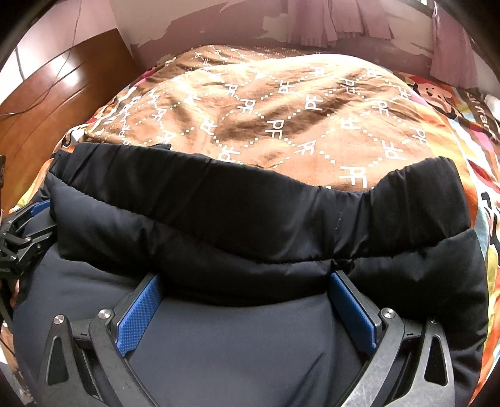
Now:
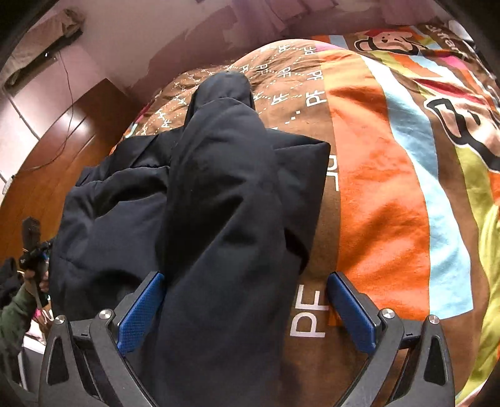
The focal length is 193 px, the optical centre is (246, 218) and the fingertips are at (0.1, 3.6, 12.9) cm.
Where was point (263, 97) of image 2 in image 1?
[365, 131]
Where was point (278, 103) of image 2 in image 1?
[397, 160]
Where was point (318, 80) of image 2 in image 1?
[425, 146]
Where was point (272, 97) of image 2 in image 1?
[379, 140]
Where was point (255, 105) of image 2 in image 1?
[355, 137]
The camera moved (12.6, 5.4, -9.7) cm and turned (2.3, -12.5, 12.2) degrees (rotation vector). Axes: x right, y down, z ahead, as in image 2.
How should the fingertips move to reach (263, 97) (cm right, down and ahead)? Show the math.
Same point in image 1: (365, 131)
Lens distortion: too large to triangulate
Depth by eye ≈ 25.2 cm
Right of the camera ≈ 2.6 cm
Down from the camera ≈ -18.4 cm
From the fingertips = (right, down, depth) − fingertips = (2.6, -18.4, 25.2) − (0.1, 3.6, 12.9) = (2.5, -22.0, 12.3) cm
Would closing now pinch that exact spot? no
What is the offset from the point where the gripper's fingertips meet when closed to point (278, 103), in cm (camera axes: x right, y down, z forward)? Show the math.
Same point in image 1: (397, 160)
Lens distortion: too large to triangulate
Depth by eye ≈ 21.3 cm
Right of the camera ≈ 4.1 cm
Down from the camera ≈ -14.7 cm
From the fingertips = (right, down, depth) − fingertips = (4.1, -14.7, 21.3) − (0.1, 3.6, 12.9) = (4.0, -18.3, 8.4) cm
Would closing now pinch that exact spot? no
